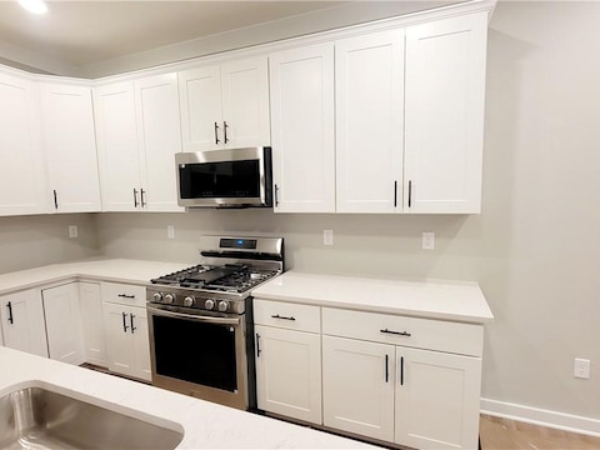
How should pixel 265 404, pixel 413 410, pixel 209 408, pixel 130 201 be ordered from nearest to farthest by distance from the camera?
pixel 209 408
pixel 413 410
pixel 265 404
pixel 130 201

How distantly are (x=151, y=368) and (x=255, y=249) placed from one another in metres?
1.14

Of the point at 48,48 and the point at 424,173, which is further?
the point at 48,48

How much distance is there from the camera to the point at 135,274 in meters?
2.77

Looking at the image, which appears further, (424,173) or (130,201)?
(130,201)

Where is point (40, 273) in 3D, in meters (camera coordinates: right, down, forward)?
(-2.16, 0.40, 2.88)

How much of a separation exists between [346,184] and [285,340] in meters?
1.07

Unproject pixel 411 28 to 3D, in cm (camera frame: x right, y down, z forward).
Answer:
(64, -113, 193)

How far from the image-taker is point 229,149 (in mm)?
2479

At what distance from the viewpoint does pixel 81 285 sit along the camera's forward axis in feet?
9.40

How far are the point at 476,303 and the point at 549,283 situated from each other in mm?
622

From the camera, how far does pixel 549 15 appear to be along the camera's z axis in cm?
195

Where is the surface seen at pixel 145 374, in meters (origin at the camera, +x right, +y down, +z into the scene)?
(-1.20, 1.16, 2.67)

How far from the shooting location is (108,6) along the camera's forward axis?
2.34 metres

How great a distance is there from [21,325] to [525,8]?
3.96m

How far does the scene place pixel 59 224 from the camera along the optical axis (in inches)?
131

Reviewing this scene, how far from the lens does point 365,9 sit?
7.67 feet

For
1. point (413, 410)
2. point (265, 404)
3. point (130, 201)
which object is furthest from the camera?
point (130, 201)

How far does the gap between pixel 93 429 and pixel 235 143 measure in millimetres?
1911

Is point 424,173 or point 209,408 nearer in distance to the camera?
point 209,408

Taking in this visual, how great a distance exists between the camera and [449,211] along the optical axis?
199 centimetres

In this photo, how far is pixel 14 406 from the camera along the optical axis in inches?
41.7

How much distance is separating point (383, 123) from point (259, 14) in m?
1.27
